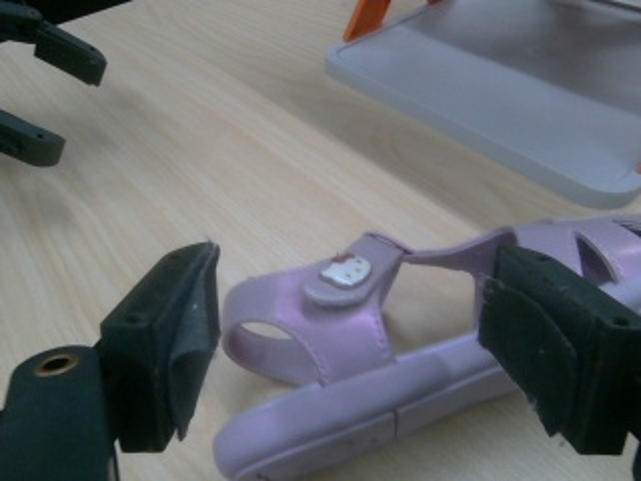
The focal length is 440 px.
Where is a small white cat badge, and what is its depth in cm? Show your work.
Position in the image: (343, 273)
Edge pixels: (327, 281), (370, 264)
Size in the image = sqrt((370 - 327)^2 + (281 - 264)^2) = 46 px
Actual size: about 1.5 cm
Depth = focal length * actual size / size in the image = 440 * 1.5 / 46 = 14.3 cm
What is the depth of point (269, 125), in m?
0.30
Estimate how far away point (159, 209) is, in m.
0.25
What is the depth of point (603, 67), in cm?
31.4
